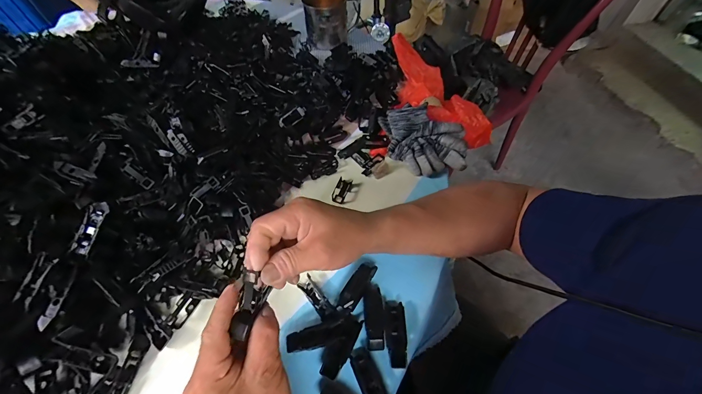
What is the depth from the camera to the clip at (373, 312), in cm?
35.2
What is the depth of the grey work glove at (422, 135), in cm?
46.3
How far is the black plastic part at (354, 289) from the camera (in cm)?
36.6
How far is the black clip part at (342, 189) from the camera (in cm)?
44.2
